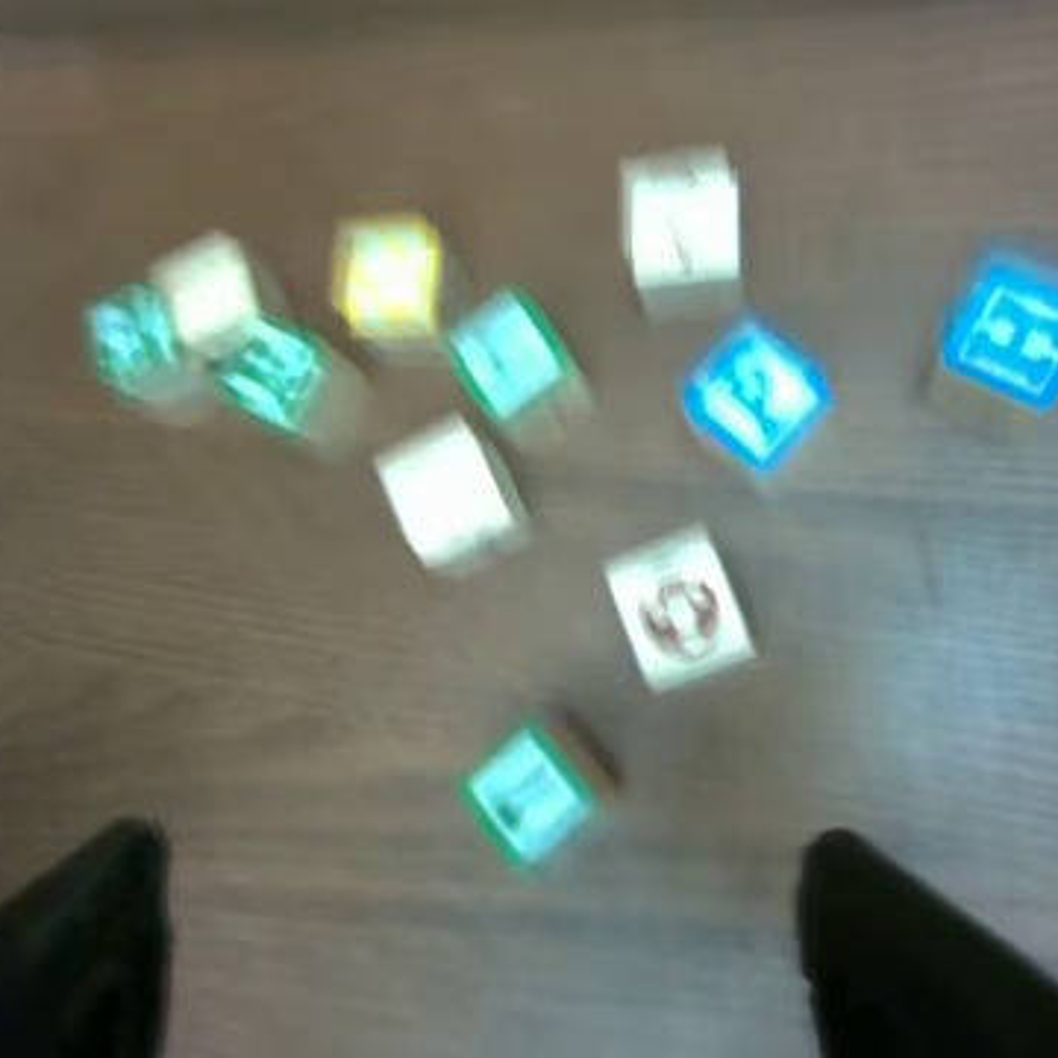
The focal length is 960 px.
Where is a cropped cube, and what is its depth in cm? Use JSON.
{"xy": [674, 598], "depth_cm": 25.2}
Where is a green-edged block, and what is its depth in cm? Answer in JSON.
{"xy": [530, 797], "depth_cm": 25.4}
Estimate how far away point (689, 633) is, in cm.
25.0
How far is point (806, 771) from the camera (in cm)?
26.3
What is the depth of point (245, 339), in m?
0.31
